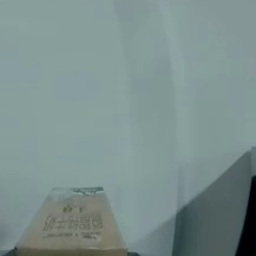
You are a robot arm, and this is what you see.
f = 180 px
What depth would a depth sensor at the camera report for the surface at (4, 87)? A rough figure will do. ~285mm.
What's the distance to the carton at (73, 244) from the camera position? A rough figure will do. ~66mm.
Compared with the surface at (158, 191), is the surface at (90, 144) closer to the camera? Yes.
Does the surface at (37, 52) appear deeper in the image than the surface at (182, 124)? No.
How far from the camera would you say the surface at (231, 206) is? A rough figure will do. ~460mm.
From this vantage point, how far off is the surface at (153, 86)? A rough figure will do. ~529mm.
